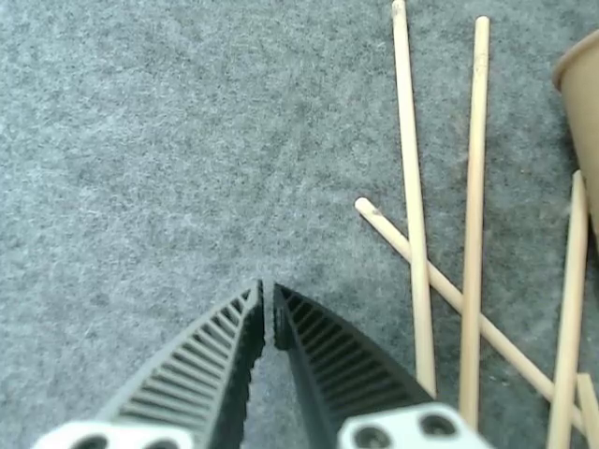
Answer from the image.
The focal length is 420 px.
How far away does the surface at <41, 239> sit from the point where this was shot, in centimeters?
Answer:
15.1 cm.
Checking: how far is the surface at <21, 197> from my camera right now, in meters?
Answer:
0.155 m.
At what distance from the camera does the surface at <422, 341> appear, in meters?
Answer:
0.141 m.
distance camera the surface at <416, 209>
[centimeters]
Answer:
15.2 cm.
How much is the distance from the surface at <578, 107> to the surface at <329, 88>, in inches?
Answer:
3.4 in.
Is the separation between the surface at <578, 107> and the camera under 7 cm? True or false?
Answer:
False.
